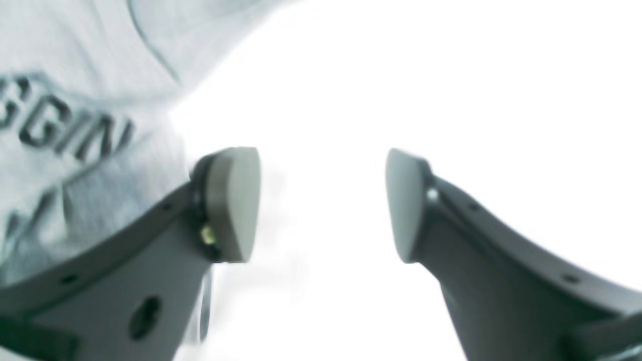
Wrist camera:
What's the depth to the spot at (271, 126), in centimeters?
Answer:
22.1cm.
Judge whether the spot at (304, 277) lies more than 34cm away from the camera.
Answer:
No.
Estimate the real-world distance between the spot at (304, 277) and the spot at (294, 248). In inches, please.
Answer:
0.9in.
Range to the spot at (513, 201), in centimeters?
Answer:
22.8cm.
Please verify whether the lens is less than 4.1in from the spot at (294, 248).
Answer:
No.
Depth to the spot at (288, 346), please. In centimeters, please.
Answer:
20.0cm.
